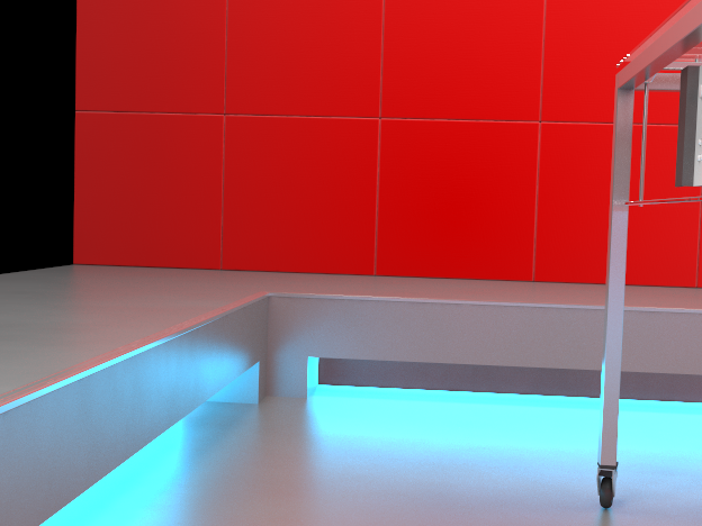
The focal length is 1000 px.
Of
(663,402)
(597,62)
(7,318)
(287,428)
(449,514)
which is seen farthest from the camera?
(597,62)

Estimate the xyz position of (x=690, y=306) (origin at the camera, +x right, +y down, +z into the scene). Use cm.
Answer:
(82, 11, 241)

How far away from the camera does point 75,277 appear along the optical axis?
9.00 ft

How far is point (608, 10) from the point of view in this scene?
306 cm

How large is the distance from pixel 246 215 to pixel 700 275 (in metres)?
1.43

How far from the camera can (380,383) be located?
2.59 m

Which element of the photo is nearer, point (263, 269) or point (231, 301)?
point (231, 301)

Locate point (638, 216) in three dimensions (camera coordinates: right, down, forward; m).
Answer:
(0.89, -0.14, 3.09)

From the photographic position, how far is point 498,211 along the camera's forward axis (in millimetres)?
3130

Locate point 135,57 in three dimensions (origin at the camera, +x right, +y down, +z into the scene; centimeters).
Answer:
(-69, -66, 322)

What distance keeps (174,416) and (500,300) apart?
1001 millimetres

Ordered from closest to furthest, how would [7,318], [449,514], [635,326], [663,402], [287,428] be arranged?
[449,514] → [7,318] → [287,428] → [635,326] → [663,402]

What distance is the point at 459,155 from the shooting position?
3.13 m

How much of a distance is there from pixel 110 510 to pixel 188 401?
0.27 metres

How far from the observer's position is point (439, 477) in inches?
67.6

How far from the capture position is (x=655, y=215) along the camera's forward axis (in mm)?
3081

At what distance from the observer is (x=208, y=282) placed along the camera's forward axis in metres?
2.69

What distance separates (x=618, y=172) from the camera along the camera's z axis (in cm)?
150

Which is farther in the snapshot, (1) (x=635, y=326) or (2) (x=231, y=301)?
(1) (x=635, y=326)

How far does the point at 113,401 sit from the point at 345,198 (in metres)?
1.93

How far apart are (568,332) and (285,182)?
120 cm

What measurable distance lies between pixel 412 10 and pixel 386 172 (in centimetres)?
51
